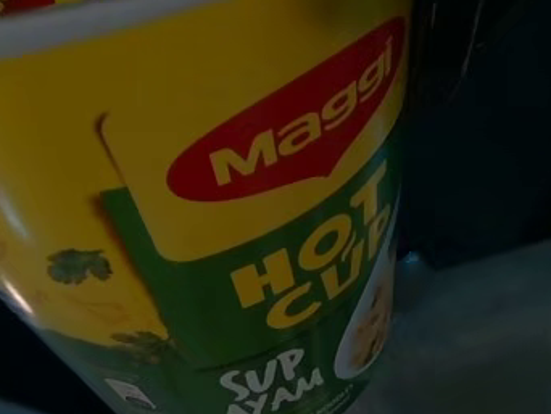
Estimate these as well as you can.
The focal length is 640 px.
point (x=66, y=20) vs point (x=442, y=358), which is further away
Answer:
Point (x=442, y=358).
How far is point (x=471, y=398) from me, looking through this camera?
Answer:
Around 232 millimetres.
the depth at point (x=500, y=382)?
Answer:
Around 222 millimetres.
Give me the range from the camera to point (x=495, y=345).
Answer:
Around 220 millimetres.
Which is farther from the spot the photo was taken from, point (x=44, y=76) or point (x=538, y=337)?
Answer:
Point (x=538, y=337).
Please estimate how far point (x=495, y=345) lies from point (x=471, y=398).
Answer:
Around 26 millimetres.
